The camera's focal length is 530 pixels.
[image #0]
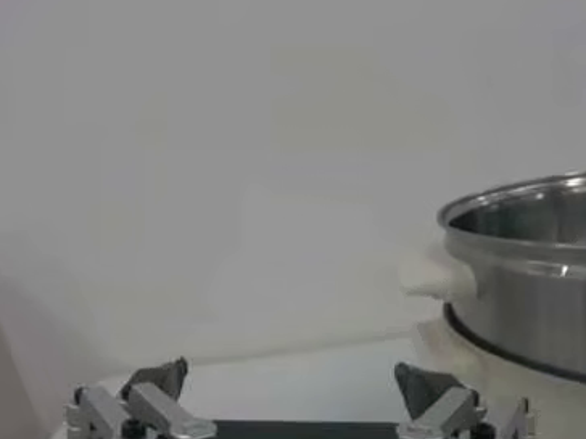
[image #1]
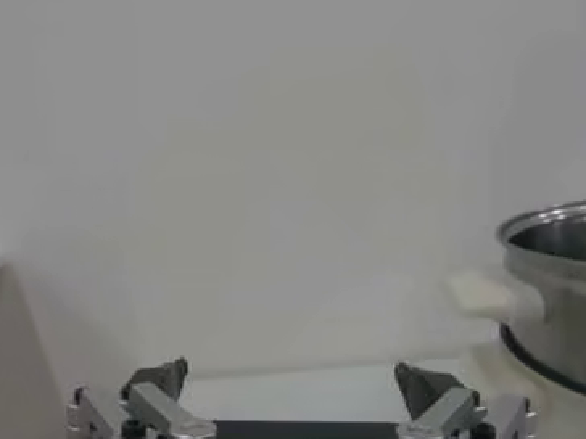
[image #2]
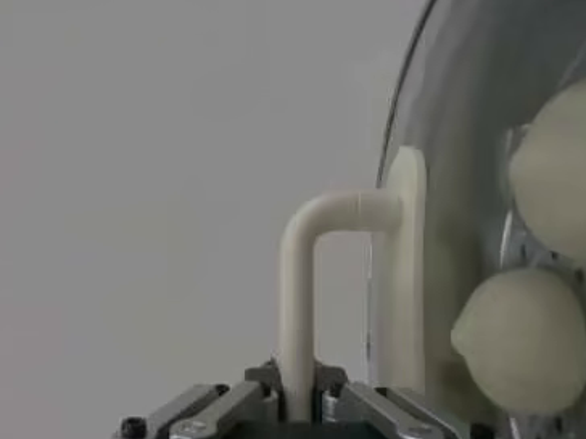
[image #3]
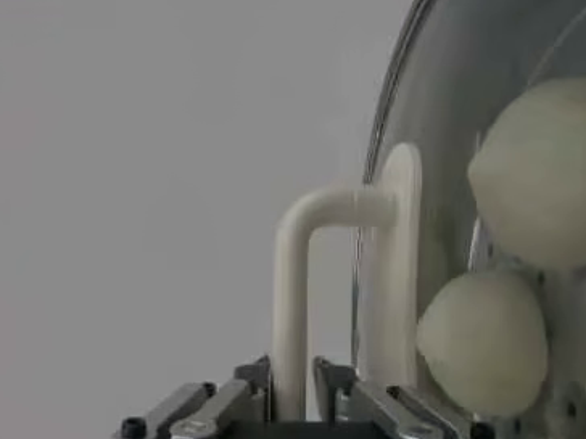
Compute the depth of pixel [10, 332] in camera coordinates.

50.6 cm

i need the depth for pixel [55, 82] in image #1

70.1 cm

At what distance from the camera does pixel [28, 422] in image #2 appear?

50.2 cm

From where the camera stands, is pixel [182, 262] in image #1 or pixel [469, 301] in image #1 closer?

pixel [469, 301] in image #1

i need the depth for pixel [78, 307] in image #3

51.4 cm

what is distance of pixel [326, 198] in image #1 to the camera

69.7 cm

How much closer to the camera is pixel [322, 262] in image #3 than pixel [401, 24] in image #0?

12.8 cm

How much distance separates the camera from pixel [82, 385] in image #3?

51.1 cm

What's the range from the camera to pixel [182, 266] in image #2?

52.5 cm

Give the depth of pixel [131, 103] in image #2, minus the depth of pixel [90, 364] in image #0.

-22.8 cm

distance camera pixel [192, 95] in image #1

69.2 cm

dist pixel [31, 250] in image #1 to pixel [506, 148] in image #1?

65.3 cm

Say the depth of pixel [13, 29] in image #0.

68.4 cm

